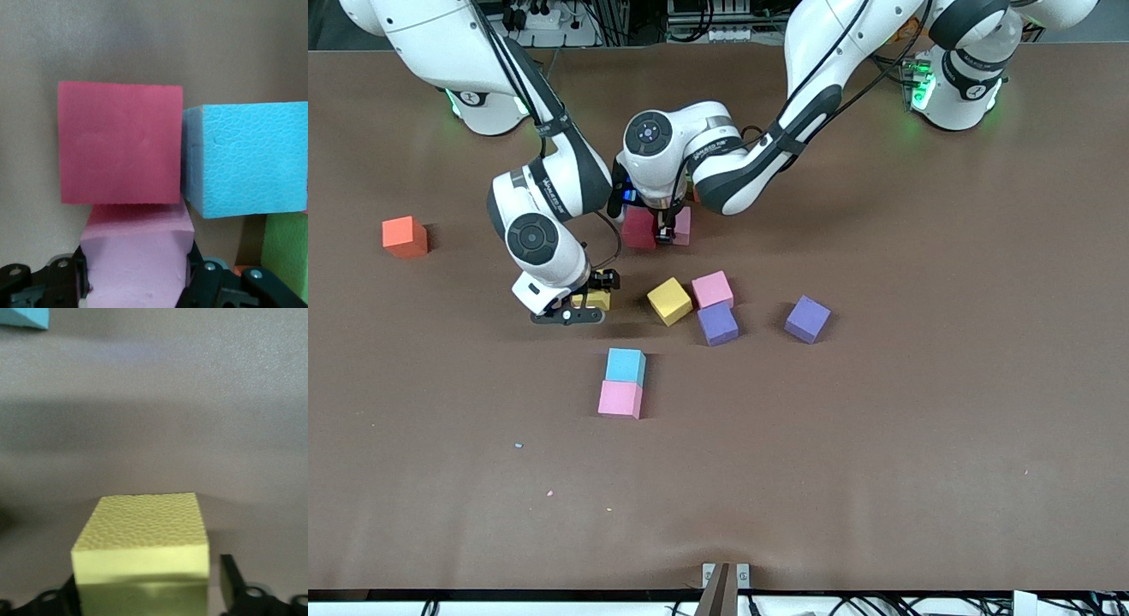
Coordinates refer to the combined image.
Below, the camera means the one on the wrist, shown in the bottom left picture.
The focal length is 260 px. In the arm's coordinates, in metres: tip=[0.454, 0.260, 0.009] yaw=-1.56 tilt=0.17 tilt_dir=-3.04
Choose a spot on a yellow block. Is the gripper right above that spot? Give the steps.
Yellow block: at (140, 573)
Going straight down, the gripper lands at: (159, 562)
Gap right in the image ~ -0.006 m
Gap up in the image ~ 0.029 m (as if seen from straight overhead; perspective puts the point's pixel below the landing spot)
Image right, in the arm's axes = (cos(yaw), sin(yaw)) = (cos(-1.56), sin(-1.56)) = (0.011, -1.000)
Image up, in the arm's axes = (-sin(yaw), cos(yaw)) = (1.000, 0.011)
Move = gap right * image right + gap up * image up = -0.006 * (0.011, -1.000) + 0.029 * (1.000, 0.011) = (0.029, 0.006) m
Goal = tip + move = (0.454, 0.260) + (0.029, 0.006) = (0.483, 0.266) m
Length of the move = sqrt(0.029**2 + 0.006**2) = 0.030 m
Lined up (within 0.02 m)? 0.030 >= 0.02, so no
